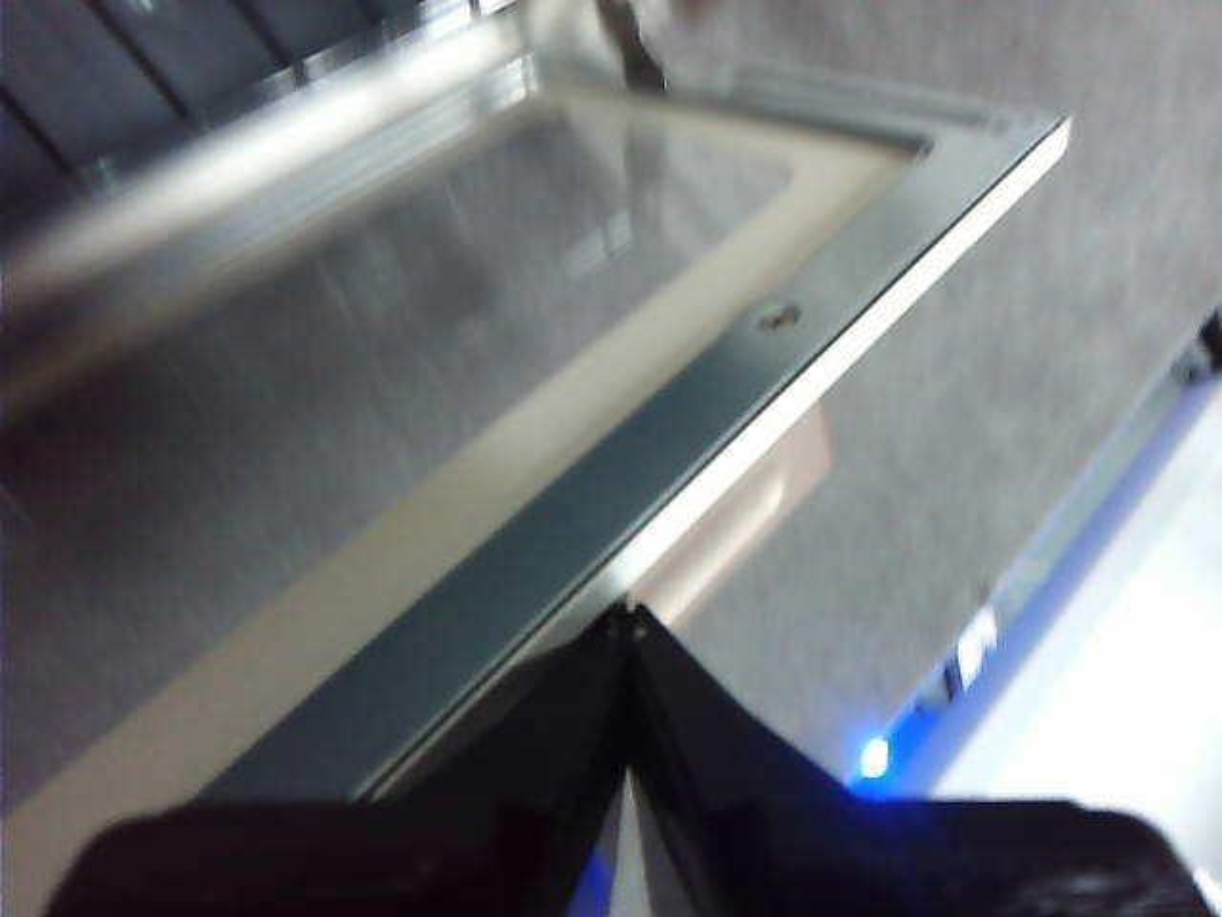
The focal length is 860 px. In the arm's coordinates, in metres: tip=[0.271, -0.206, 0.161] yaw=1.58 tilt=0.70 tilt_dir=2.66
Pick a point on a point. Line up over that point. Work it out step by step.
Point: at (627, 619)
Going straight down, the gripper lands at: (437, 672)
Error right in the picture: about -0.001 m
Error up in the picture: about 0.007 m
Picture right, in the arm's axes = (cos(yaw), sin(yaw)) = (cos(1.58), sin(1.58)) = (-0.009, 1.000)
Picture up, in the arm's axes = (-sin(yaw), cos(yaw)) = (-1.000, -0.009)
Move = error right * picture right + error up * picture up = -0.001 * (-0.009, 1.000) + 0.007 * (-1.000, -0.009) = (-0.007, -0.001) m
New position = tip + move = (0.271, -0.206) + (-0.007, -0.001) = (0.264, -0.207) m
Distance to move = sqrt((-0.007)^2 + (-0.001)^2) = 0.007 m
Already lined up (within 0.02 m)? 0.007 < 0.02, so yes
